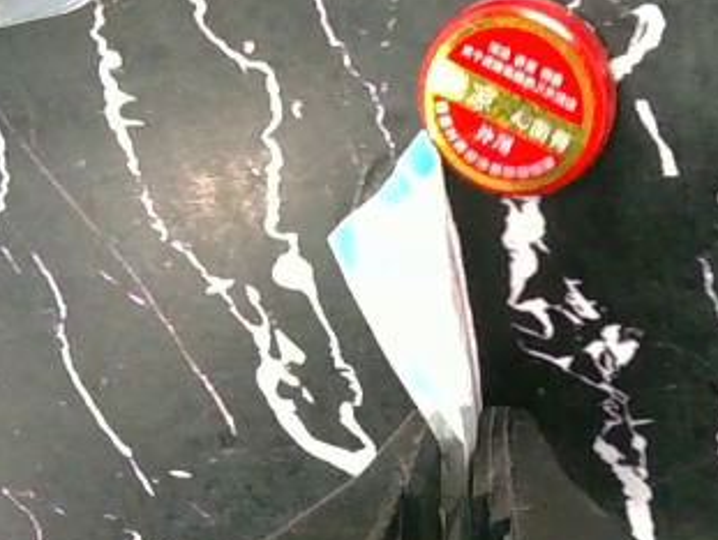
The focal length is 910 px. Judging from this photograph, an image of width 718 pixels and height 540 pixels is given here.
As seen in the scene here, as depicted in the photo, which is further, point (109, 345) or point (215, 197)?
point (109, 345)

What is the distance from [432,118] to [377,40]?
16 millimetres

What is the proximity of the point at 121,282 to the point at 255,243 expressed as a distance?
0.098 feet

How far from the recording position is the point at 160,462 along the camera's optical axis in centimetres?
18.7

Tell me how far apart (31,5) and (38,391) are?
84 mm

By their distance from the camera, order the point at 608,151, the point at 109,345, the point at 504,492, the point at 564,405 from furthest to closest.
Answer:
the point at 109,345
the point at 564,405
the point at 608,151
the point at 504,492

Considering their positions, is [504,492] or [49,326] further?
[49,326]

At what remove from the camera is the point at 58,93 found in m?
0.156

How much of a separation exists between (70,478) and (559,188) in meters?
0.130

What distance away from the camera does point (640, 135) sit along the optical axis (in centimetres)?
12.0

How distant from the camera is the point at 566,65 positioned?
4.39 inches

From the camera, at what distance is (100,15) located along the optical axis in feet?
0.480

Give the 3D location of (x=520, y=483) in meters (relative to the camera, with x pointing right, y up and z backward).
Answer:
(0.018, -0.025, -0.102)

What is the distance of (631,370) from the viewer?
0.445 ft

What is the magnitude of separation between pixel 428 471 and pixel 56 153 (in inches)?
3.34

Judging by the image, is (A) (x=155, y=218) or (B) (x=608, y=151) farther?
(A) (x=155, y=218)

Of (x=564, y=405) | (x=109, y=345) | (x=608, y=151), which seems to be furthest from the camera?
(x=109, y=345)

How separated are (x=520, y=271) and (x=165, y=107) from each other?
2.39 inches

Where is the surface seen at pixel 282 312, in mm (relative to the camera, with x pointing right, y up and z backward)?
(-12, -7, -158)

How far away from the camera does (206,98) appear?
0.145 m

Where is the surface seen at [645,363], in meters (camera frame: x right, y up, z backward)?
(0.044, -0.014, -0.134)

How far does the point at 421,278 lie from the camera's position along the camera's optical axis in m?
0.138

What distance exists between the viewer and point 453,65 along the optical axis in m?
0.117
